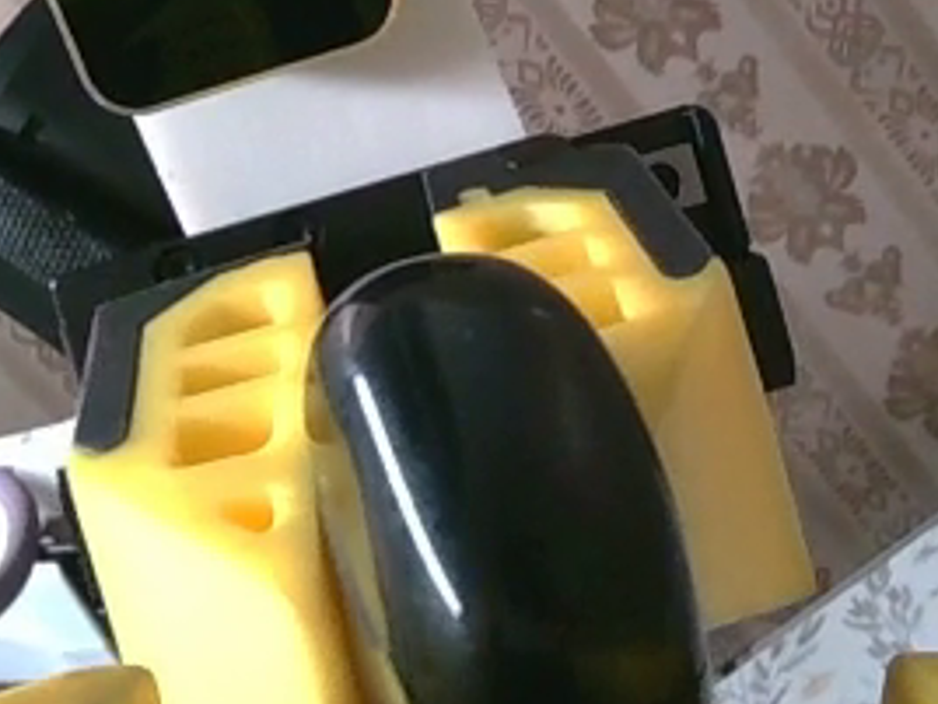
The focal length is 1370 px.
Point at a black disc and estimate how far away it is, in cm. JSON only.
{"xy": [516, 590], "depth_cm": 8.7}
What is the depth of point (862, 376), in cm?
76.3
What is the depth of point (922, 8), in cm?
70.8
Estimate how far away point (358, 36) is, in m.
0.179
